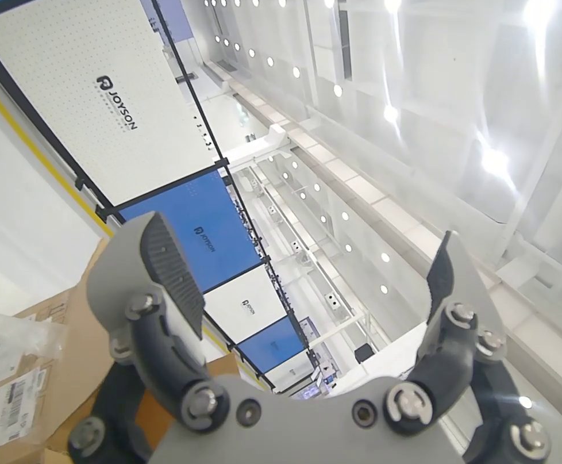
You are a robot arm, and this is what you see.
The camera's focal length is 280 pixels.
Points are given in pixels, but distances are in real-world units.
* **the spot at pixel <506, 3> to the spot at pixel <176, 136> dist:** 6.18 metres
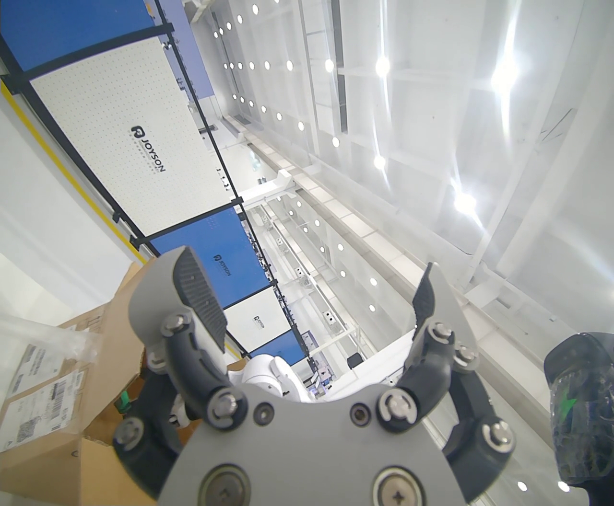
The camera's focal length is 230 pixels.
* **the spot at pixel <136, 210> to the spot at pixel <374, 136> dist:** 8.31 metres
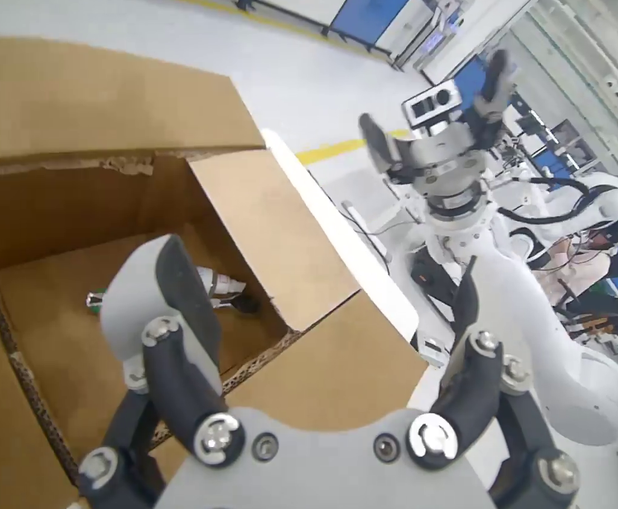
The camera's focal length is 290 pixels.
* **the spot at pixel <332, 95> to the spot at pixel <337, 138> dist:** 0.73 metres
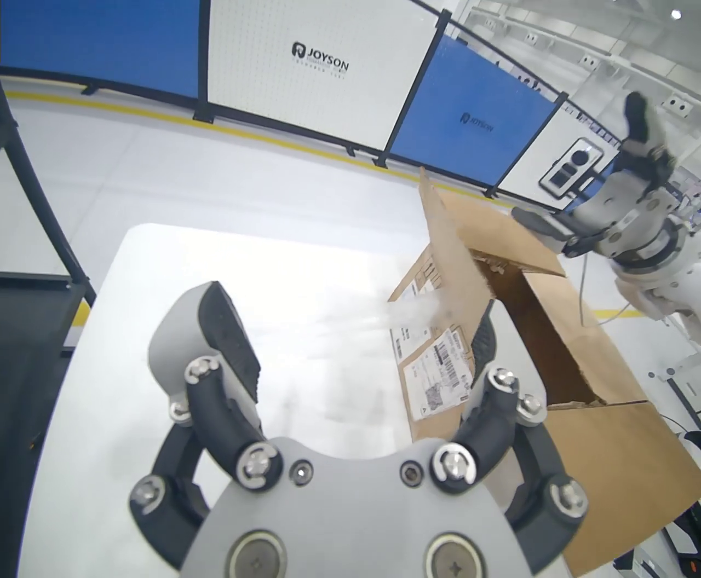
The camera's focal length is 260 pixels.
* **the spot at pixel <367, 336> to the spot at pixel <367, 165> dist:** 2.33 metres
